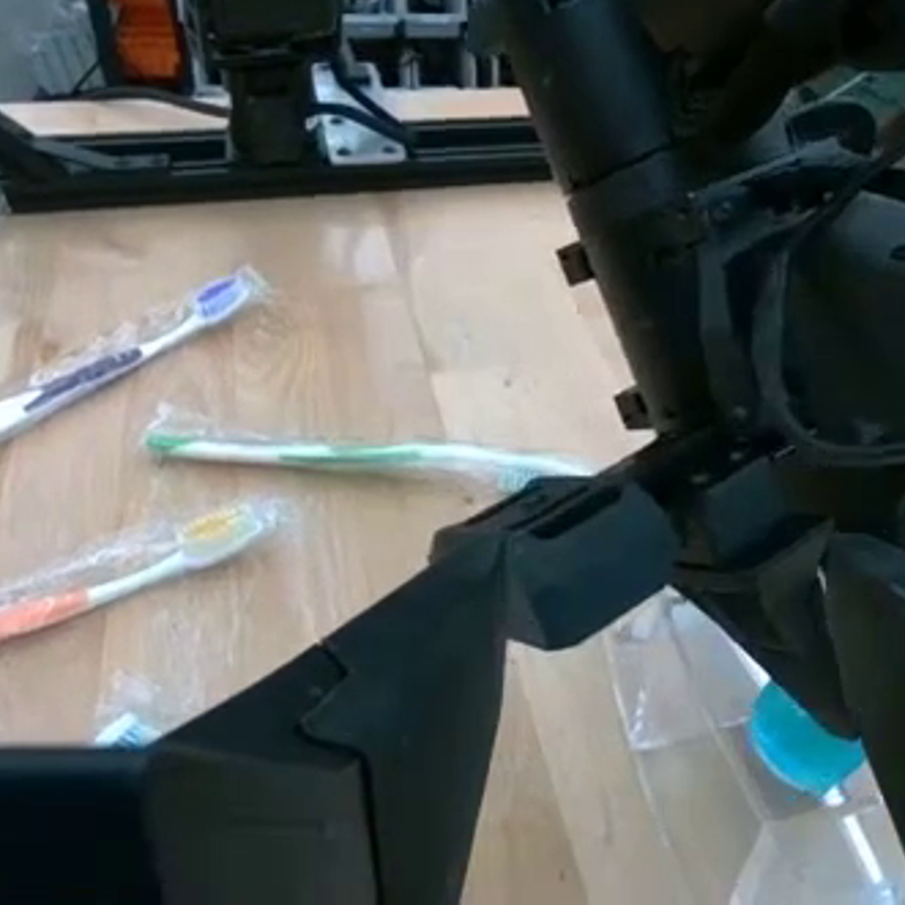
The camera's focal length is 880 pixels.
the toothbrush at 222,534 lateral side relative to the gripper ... Left.
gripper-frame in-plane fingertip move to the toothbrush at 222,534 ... Left 6 inches, down 4 inches.
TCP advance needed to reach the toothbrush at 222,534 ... 8 inches.
